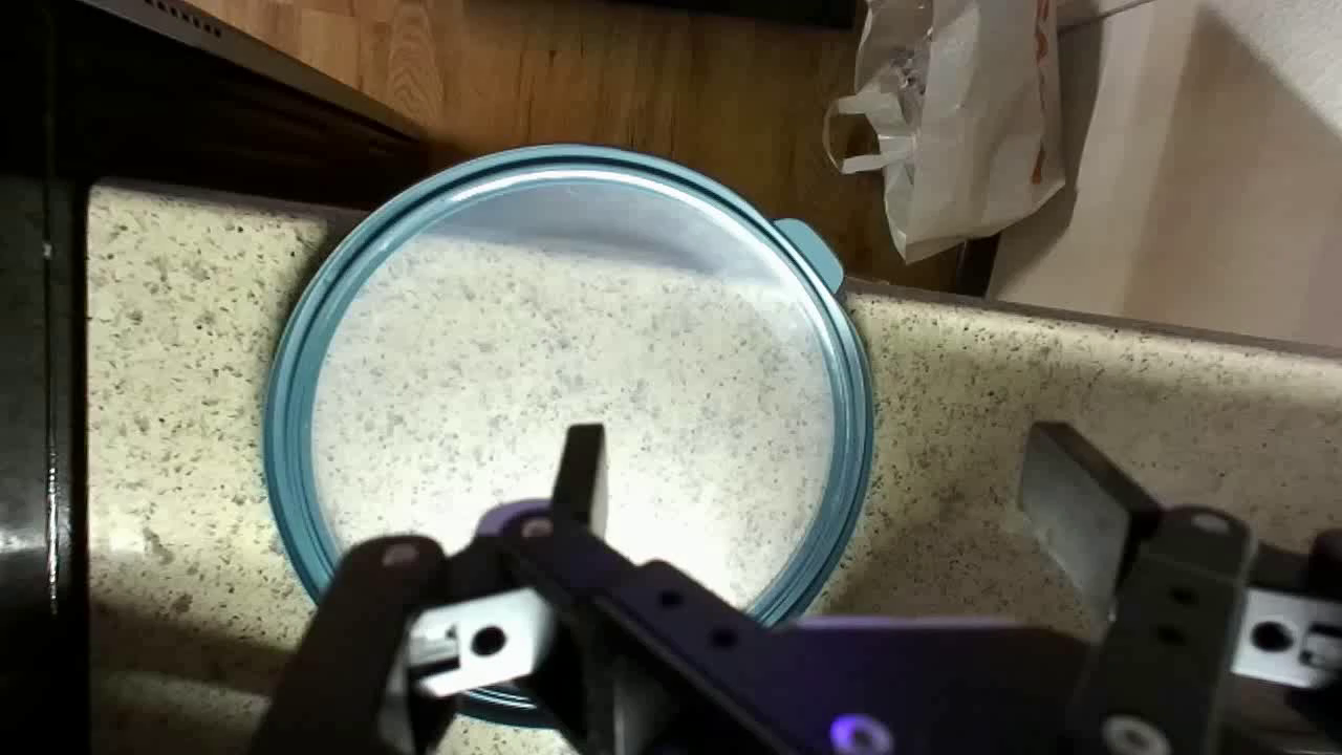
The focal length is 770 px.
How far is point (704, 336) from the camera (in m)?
0.393
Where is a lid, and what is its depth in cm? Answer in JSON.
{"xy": [566, 289], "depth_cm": 37.9}
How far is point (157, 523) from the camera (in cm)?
37.7
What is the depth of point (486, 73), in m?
1.134
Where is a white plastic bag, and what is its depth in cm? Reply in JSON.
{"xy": [957, 56], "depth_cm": 91.3}
